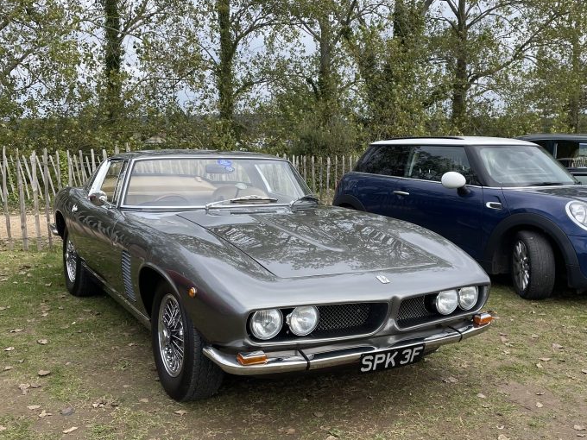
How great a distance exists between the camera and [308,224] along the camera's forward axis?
13.7 ft

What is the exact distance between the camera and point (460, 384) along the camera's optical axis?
3930mm

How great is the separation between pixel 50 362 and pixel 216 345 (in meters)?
1.97

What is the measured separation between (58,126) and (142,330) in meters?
12.2

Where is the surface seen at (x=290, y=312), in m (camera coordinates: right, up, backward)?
(-0.01, -0.48, -3.04)

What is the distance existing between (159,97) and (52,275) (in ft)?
33.2

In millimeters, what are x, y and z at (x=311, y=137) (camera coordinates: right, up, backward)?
(502, 2256, -16182)

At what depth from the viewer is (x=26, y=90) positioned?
15408 millimetres

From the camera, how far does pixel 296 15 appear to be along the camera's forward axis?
55.6 feet

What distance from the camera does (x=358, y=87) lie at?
1718 centimetres

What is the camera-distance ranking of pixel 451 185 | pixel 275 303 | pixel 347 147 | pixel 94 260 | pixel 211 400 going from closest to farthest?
pixel 275 303 → pixel 211 400 → pixel 94 260 → pixel 451 185 → pixel 347 147

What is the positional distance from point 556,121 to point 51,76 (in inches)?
587

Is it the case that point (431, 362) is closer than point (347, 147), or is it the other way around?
point (431, 362)

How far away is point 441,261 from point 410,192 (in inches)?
142

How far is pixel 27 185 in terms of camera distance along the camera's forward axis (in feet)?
46.3

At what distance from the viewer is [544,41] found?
18110 mm

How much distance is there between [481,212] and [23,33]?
1263 centimetres

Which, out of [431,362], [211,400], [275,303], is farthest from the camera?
[431,362]

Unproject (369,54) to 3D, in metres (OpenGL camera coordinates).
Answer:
(2.16, 4.64, -16.53)

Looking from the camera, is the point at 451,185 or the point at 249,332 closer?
the point at 249,332

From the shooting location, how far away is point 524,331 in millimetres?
5016

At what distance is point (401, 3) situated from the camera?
18578 mm
